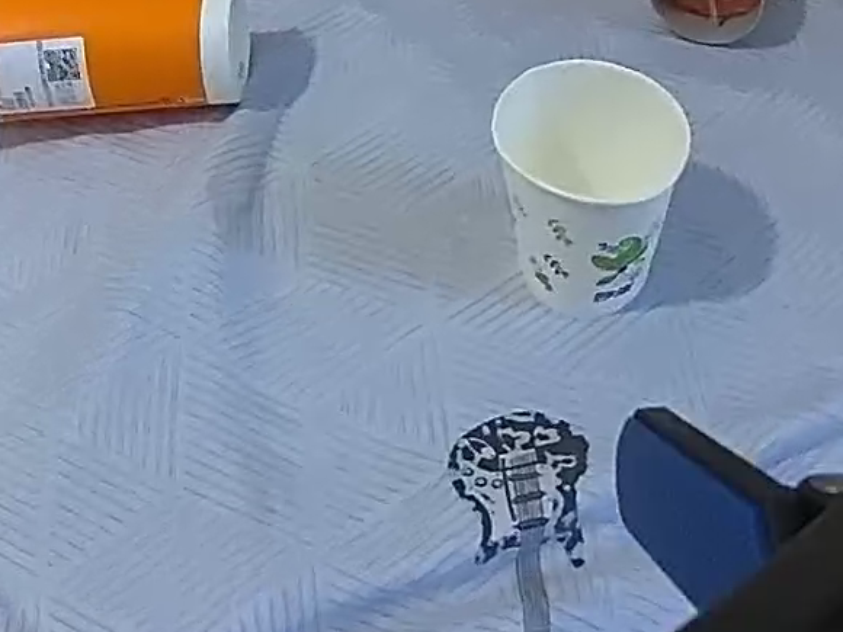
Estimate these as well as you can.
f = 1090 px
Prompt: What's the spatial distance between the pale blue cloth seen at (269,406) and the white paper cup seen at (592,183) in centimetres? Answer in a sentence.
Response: A straight line from the pale blue cloth seen at (269,406) to the white paper cup seen at (592,183) would be 14 cm long.

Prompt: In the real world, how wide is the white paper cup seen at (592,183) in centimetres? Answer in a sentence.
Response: The white paper cup seen at (592,183) is roughly 6 cm across.

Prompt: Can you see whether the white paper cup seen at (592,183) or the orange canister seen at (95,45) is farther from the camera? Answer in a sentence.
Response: Of the white paper cup seen at (592,183) and the orange canister seen at (95,45), the camera is farther from the orange canister.

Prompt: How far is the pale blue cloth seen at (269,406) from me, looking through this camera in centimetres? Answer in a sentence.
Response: Along the camera's viewing axis, the pale blue cloth seen at (269,406) is 40 cm out.

